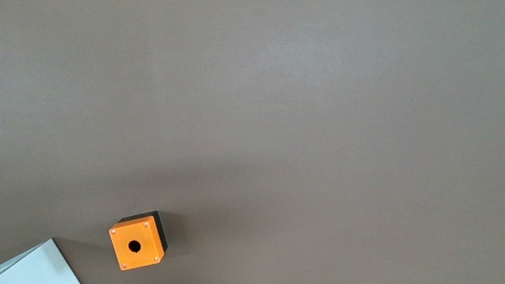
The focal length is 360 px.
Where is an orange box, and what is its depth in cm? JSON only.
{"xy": [138, 240], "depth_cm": 61.2}
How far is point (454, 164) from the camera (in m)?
0.65
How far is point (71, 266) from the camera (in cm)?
68.8
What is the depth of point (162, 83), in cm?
62.8
